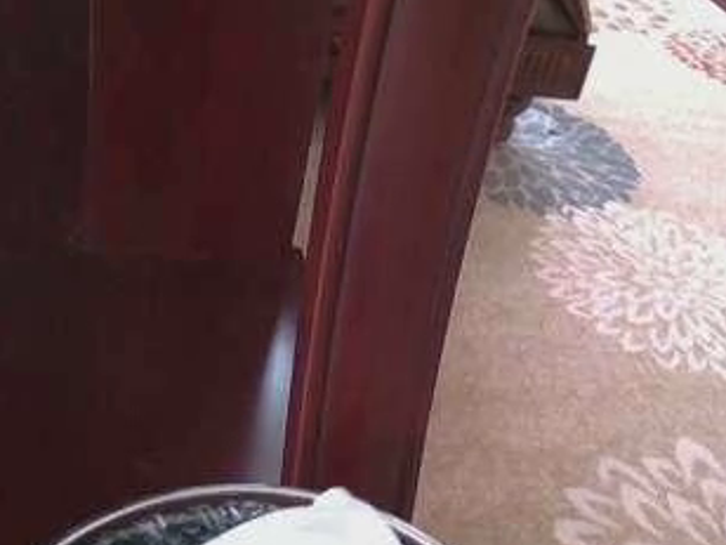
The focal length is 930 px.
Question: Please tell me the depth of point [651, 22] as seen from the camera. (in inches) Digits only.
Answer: 73.3

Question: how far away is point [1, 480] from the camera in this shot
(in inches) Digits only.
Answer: 23.3

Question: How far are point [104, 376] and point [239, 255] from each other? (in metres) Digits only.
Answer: 0.186

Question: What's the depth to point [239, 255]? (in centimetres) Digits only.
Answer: 82.3

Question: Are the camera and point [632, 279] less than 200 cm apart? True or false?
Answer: True

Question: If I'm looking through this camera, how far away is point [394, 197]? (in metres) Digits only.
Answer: 0.404

